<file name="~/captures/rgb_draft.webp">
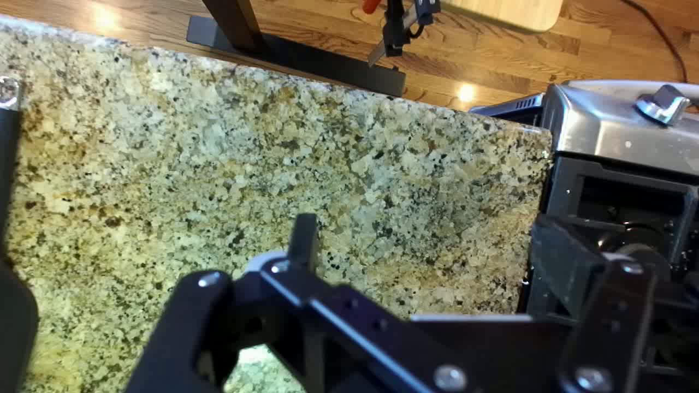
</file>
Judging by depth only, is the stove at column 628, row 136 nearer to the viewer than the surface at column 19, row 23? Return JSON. {"answer": false}
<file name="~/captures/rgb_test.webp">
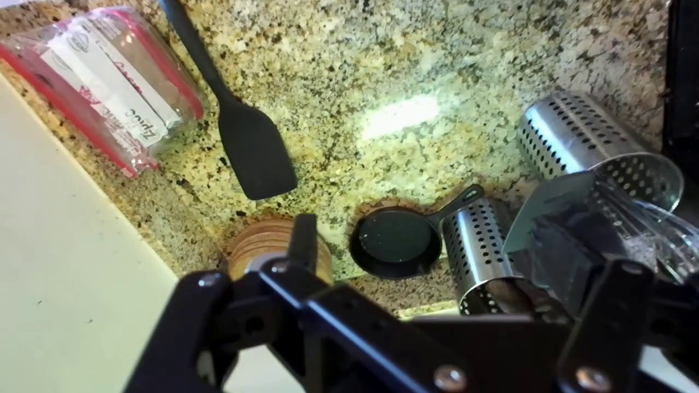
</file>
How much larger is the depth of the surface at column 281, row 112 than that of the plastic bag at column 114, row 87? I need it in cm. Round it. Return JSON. {"answer_cm": 8}
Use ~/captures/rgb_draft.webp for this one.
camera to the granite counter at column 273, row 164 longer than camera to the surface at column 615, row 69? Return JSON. {"answer": false}
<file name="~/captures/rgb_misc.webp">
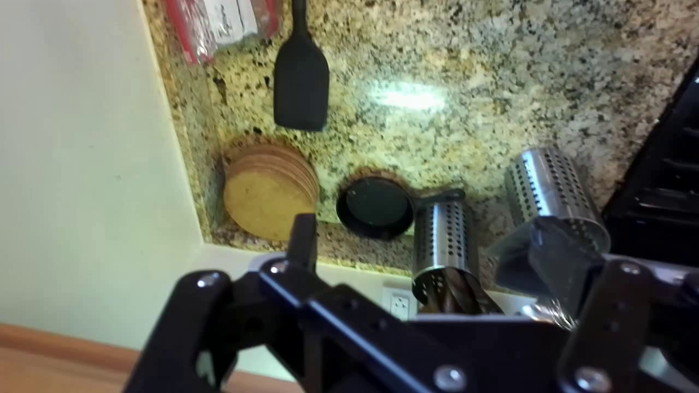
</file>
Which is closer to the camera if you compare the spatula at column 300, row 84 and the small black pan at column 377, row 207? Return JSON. {"answer": "spatula"}
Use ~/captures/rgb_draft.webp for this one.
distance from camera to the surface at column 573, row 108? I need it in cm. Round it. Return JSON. {"answer_cm": 51}
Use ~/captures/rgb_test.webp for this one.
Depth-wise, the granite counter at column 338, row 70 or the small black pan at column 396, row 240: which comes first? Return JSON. {"answer": "granite counter"}
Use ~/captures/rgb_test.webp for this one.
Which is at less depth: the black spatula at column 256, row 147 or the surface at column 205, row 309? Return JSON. {"answer": "surface at column 205, row 309"}
